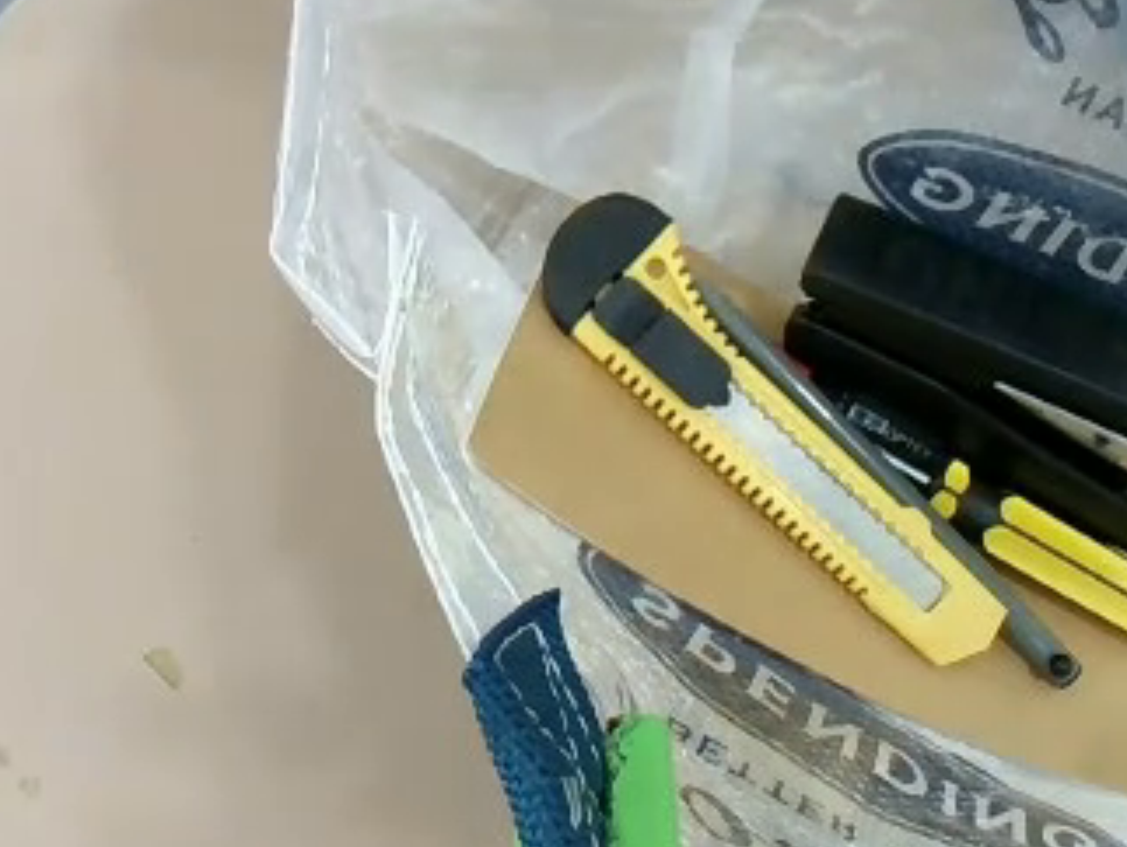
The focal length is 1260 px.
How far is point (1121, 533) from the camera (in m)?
0.24
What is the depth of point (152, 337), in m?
0.34
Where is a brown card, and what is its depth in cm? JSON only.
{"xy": [565, 432], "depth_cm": 20.4}
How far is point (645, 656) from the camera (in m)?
0.19
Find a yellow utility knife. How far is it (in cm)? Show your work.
Pixel: (628, 299)
Edge pixels: (565, 222), (988, 645)
Size in the image = sqrt((988 - 565)^2 + (645 - 222)^2) = 598 px
Actual size: about 10.6 cm
Depth = focal length * actual size / size in the image = 1260 * 10.6 / 598 = 22.3 cm
